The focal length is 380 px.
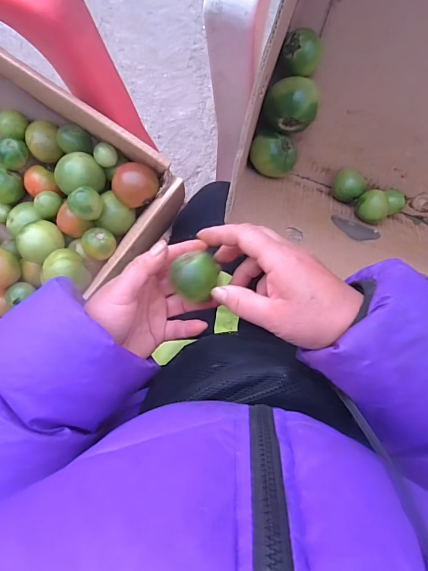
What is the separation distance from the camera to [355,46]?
1.521ft

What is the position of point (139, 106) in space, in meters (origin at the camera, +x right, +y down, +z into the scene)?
(-0.207, -0.500, 1.049)

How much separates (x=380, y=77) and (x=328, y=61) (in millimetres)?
73

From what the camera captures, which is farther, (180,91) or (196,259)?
(180,91)

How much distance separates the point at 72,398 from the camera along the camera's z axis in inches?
11.07

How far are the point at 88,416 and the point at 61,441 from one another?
2.6 centimetres

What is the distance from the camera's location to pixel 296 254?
0.903 feet

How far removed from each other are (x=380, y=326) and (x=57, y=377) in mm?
226

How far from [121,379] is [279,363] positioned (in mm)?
139

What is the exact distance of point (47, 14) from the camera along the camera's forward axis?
357 millimetres

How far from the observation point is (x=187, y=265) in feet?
1.037

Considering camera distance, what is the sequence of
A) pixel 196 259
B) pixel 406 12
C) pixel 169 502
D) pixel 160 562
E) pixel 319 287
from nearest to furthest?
pixel 160 562, pixel 169 502, pixel 319 287, pixel 196 259, pixel 406 12

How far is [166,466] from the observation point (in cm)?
18.1

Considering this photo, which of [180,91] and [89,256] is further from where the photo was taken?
[180,91]

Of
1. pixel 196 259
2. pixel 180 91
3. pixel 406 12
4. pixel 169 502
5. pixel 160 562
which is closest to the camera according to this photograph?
pixel 160 562

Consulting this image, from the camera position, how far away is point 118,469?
18.2cm

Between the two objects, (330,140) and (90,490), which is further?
(330,140)

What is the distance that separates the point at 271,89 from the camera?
0.456m

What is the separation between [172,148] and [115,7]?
1.463 ft

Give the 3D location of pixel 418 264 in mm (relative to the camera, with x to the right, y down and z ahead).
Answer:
(262, -27, 479)

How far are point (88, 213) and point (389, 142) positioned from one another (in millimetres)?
414

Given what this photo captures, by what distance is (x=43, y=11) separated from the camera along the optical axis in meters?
0.355

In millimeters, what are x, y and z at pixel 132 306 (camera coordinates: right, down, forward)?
(-66, 17, 301)
